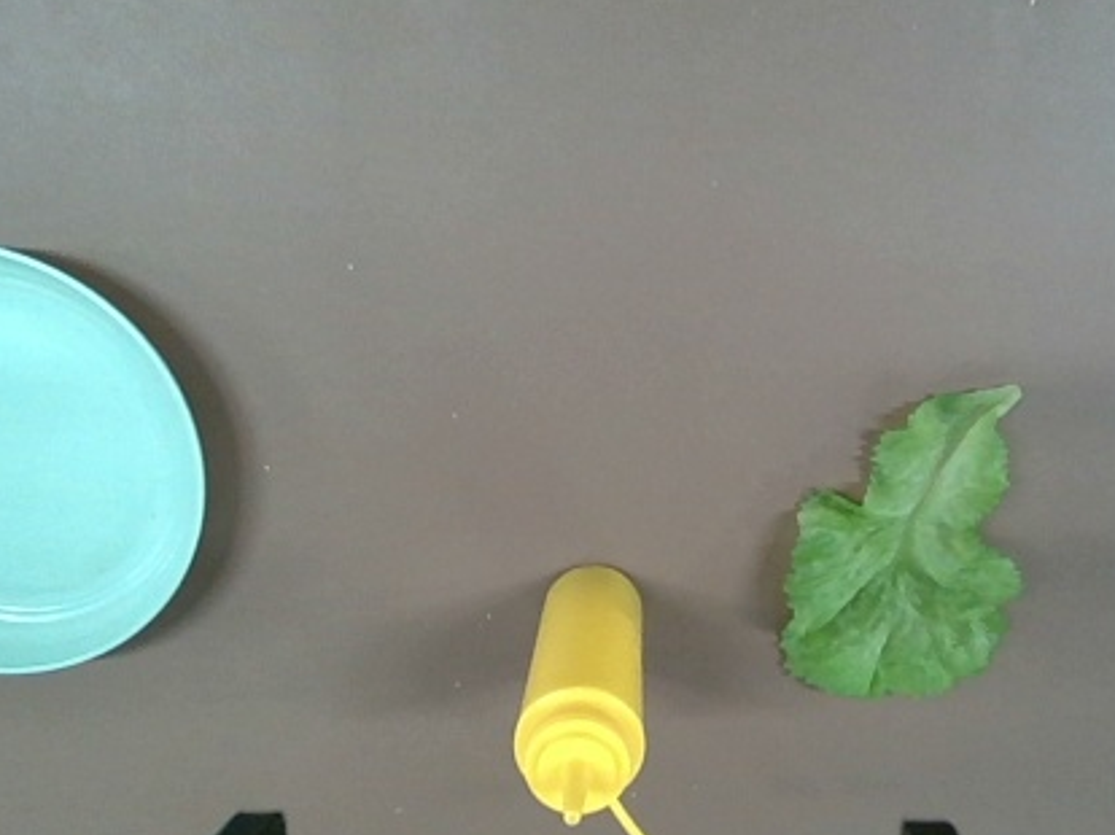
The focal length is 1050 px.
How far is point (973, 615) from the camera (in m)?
0.508
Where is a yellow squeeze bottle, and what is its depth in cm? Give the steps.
Pixel: (577, 731)
Edge pixels: (517, 764), (643, 735)
Apparent span = √((643 − 517)² + (764 − 735)²) = 129 px
Actual span ≈ 4.6 cm
Distance from the camera = focal length × actual span ÷ apparent span = 1050 × 4.6 ÷ 129 = 37.4 cm
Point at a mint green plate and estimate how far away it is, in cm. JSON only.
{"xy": [4, 461], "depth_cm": 47.5}
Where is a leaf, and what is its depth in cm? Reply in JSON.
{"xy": [895, 583], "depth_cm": 50.1}
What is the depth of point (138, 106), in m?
0.442
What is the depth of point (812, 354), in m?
0.481
